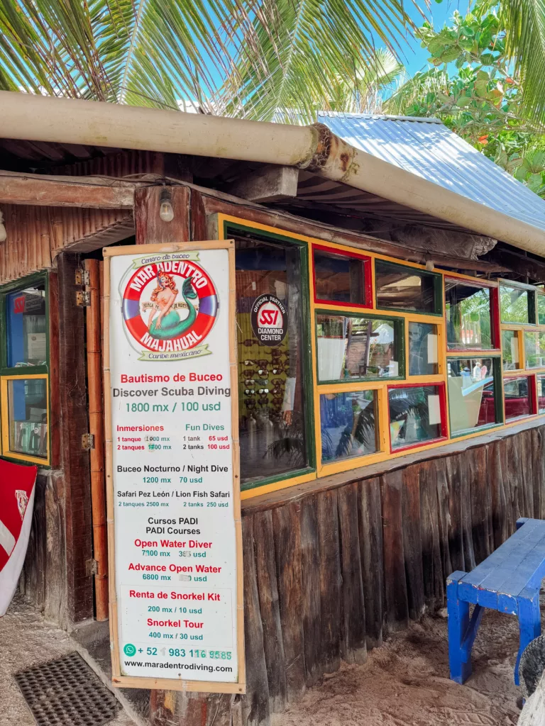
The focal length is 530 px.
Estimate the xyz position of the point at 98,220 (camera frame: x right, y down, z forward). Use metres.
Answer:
(-0.90, -0.74, 2.74)

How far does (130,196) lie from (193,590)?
1.79 m

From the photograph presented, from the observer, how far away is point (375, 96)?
1043cm

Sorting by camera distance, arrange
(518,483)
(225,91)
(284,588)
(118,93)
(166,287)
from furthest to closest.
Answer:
(518,483) > (118,93) > (225,91) > (284,588) > (166,287)

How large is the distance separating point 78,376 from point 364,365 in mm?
1872

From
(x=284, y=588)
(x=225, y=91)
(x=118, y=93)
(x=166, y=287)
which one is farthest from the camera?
(x=118, y=93)

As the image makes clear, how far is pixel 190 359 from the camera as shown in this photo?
229 cm

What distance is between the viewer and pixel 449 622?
305 cm

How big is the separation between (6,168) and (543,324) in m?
5.83

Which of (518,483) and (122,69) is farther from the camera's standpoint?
(518,483)

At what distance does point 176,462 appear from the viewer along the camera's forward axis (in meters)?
2.31

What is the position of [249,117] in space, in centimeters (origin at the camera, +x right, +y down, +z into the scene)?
(-21, -220, 474)

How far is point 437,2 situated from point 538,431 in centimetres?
424

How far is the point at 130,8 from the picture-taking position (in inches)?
127

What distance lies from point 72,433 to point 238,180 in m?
1.87

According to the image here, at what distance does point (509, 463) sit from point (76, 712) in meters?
4.04

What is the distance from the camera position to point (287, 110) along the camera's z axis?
5.45 metres

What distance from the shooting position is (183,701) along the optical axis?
2.33m

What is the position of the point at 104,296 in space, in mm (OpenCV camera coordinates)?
(-745, -295, 2352)

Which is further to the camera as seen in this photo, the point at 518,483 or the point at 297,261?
the point at 518,483

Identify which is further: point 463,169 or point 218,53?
point 463,169

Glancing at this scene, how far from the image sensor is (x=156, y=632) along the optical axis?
2314mm

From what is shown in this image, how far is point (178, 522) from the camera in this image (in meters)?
2.32
